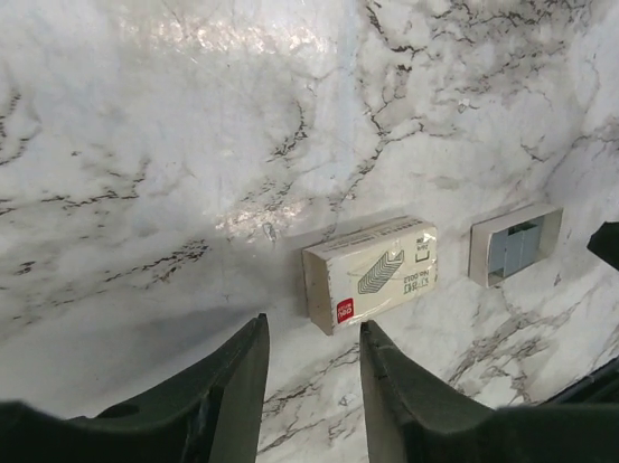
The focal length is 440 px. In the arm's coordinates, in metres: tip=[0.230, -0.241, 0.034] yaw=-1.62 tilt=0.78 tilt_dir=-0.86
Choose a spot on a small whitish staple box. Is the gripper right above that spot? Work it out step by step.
Small whitish staple box: pixel (363, 273)
Going straight down, the gripper lands at: (281, 305)
Gap right in the image ≈ 0.025 m
Gap up in the image ≈ 0.012 m
Image right, in the arm's axes = (cos(yaw), sin(yaw)) = (cos(-1.62), sin(-1.62)) = (-0.049, -0.999)
Image up, in the arm's axes = (-sin(yaw), cos(yaw)) = (0.999, -0.049)
Move = gap right × image right + gap up × image up = 0.025 × (-0.049, -0.999) + 0.012 × (0.999, -0.049) = (0.011, -0.026) m
Target = tip + move = (0.230, -0.241) + (0.011, -0.026) = (0.241, -0.267) m
Distance to move = √(0.011² + (-0.026)²) = 0.028 m
Lined up (within 0.02 m)? 0.028 ≥ 0.02, so no
